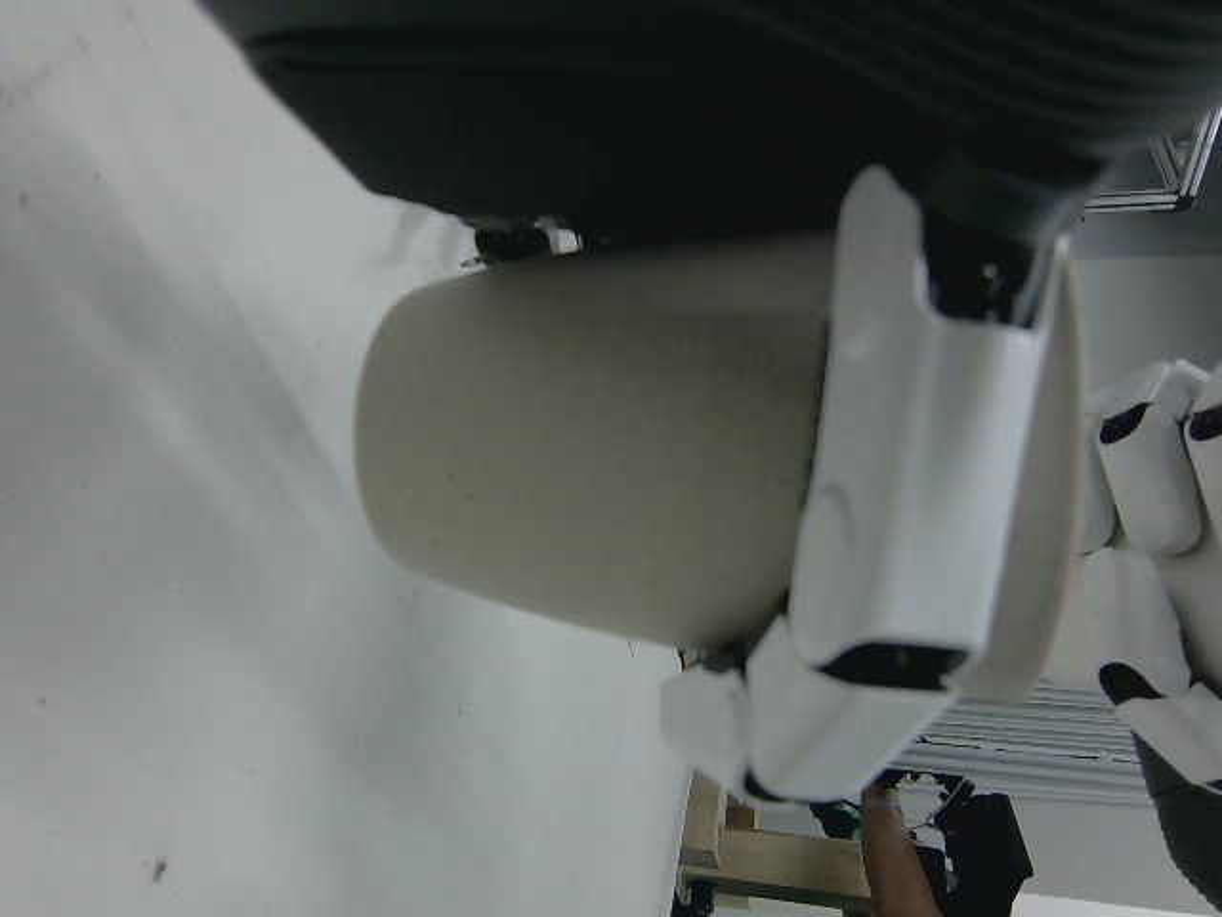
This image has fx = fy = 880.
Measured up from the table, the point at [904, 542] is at 22.5 centimetres.
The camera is 22.1 centimetres above the table.
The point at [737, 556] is 20.7 centimetres above the table.
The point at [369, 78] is 17.4 centimetres above the table.
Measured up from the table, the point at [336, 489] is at 0.0 centimetres.
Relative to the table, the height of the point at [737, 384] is 20.6 centimetres.
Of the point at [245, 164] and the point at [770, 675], the point at [770, 675] is higher.
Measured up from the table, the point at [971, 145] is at 22.9 centimetres.
